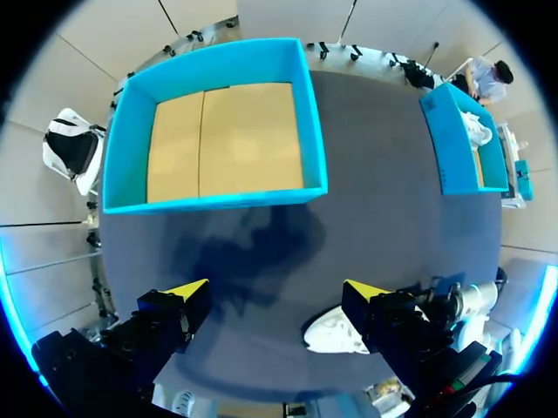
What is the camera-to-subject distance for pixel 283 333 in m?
0.36

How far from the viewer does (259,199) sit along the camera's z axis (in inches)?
9.15

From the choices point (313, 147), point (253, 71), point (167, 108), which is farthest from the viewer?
point (167, 108)

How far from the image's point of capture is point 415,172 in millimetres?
365

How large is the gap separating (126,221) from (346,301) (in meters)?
0.50

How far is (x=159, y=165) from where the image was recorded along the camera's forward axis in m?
0.35

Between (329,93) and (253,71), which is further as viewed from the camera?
(329,93)

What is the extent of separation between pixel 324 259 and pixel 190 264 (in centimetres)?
28.6

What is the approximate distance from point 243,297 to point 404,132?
0.56 metres

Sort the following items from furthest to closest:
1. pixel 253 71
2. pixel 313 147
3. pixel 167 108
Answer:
1. pixel 167 108
2. pixel 253 71
3. pixel 313 147

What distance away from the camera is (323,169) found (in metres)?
0.22

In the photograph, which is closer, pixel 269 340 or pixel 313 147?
pixel 313 147

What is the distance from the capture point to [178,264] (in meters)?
0.36

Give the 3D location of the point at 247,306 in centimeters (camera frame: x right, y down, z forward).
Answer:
(-6.6, 20.4, 36.0)

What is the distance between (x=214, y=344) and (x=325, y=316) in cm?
28.6

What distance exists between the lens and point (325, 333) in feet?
0.99

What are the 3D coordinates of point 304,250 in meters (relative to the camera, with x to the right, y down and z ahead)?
(0.054, 0.074, 0.362)

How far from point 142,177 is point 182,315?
0.40m

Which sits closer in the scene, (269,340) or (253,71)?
(253,71)

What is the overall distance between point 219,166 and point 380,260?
0.41 metres

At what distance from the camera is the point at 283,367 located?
359 millimetres

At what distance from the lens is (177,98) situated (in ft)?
1.15

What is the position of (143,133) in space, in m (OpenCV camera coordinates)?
(-0.318, -0.189, 0.321)
